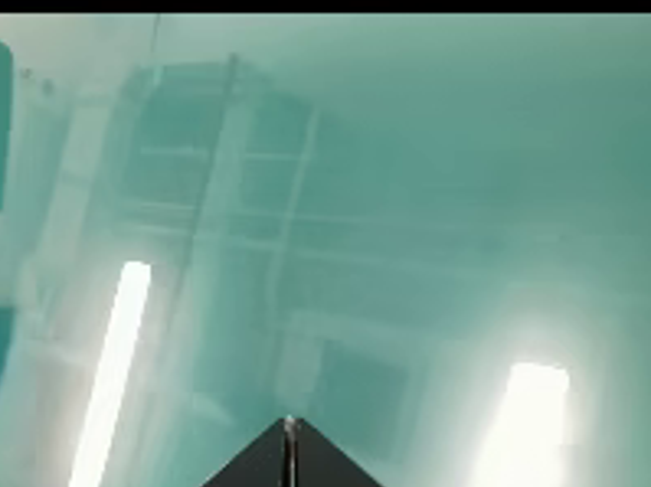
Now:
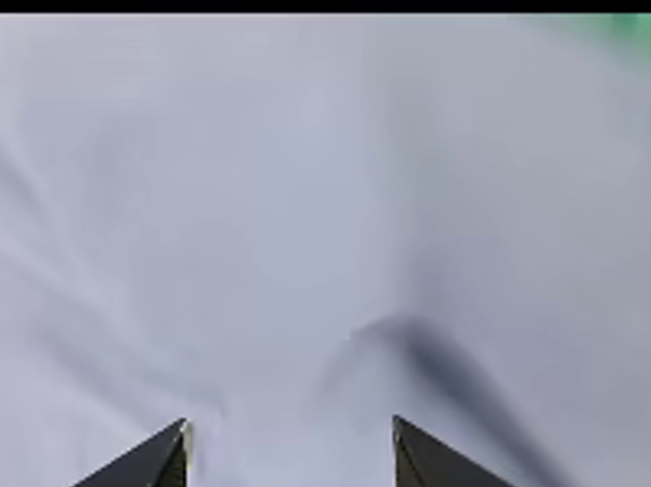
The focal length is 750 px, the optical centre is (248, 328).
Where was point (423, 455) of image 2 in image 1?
on the gripper
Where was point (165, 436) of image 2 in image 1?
on the gripper
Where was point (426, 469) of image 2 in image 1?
on the gripper
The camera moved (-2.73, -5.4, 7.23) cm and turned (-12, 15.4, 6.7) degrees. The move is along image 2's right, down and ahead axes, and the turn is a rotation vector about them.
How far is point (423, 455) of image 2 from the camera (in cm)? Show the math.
In image 1: it moves with the camera, so can't triangulate
Estimated depth ≈ 14.5 cm
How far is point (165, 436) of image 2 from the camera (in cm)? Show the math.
In image 1: it moves with the camera, so can't triangulate
Estimated depth ≈ 15.8 cm
